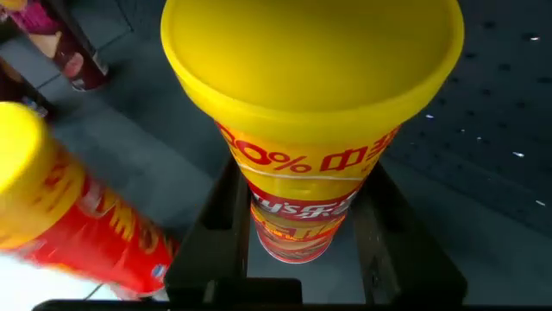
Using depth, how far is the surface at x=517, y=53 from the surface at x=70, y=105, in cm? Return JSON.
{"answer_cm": 55.7}
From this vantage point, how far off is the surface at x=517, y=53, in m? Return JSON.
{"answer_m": 0.205}
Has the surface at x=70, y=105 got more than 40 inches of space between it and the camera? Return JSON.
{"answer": false}
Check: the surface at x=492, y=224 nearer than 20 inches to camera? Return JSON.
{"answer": true}
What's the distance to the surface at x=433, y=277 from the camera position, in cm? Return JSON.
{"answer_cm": 7.0}
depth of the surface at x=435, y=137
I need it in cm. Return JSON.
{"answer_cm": 29.9}
